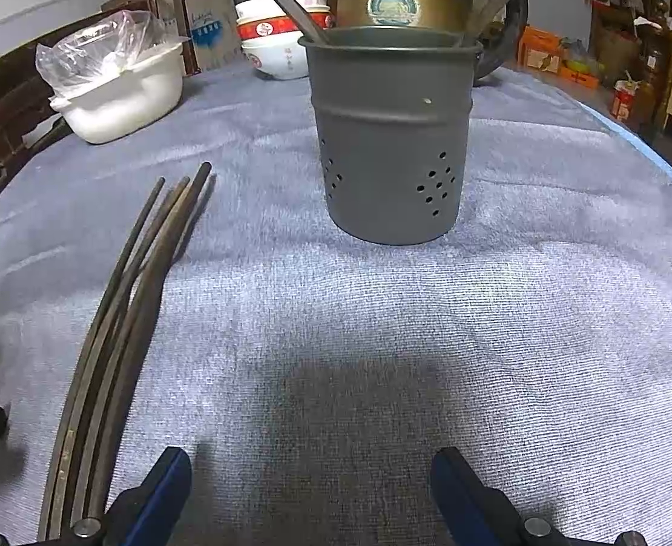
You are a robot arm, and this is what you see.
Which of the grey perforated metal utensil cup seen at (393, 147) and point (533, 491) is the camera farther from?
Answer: The grey perforated metal utensil cup seen at (393, 147)
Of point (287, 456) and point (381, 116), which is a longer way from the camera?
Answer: Point (381, 116)
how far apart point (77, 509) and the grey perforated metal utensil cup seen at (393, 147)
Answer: 19.5 centimetres
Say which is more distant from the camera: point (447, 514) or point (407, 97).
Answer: Point (407, 97)
